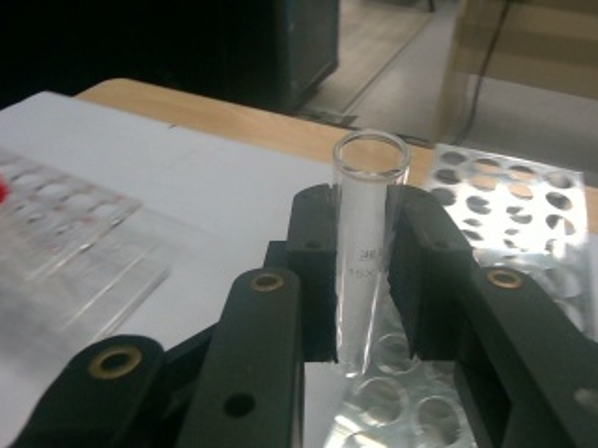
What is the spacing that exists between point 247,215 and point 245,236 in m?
0.024

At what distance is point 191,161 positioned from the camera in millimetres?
417

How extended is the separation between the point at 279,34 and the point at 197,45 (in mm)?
282

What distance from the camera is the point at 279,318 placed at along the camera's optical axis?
0.063 m

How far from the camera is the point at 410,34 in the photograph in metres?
2.621

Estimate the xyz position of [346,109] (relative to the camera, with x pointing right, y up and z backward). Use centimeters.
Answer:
(22.7, 53.9, -189.5)

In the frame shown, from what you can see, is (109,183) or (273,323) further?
(109,183)

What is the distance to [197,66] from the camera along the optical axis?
4.761 feet

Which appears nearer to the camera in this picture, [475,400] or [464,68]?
[475,400]

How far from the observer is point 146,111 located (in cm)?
53.7

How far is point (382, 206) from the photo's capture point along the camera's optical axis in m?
0.081

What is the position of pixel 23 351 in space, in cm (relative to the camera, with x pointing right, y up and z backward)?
(-17.4, -8.1, -27.1)

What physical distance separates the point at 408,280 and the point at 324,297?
0.018 meters

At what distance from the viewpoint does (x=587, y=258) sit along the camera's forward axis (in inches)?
8.26

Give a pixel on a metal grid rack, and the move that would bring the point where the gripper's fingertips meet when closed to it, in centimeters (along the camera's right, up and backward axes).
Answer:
[498, 200], offset (10.8, 2.1, -13.7)

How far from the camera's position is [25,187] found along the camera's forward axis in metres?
0.279

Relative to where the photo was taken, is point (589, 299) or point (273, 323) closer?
point (273, 323)

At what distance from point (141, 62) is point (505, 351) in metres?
1.552
